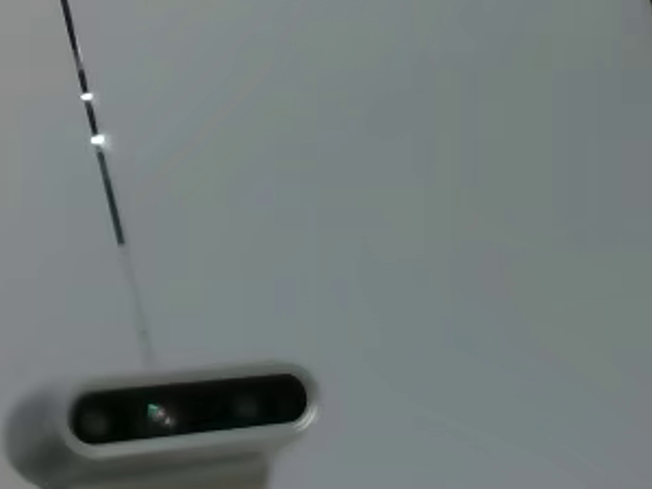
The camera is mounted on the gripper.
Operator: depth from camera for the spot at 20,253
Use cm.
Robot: 83.0 cm
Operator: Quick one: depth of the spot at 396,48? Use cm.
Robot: 89.3 cm
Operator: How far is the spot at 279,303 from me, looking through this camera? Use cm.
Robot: 86.0 cm
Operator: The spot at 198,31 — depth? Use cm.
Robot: 86.9 cm
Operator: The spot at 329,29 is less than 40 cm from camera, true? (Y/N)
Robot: N
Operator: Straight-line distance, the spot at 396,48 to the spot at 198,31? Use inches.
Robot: 5.3 in
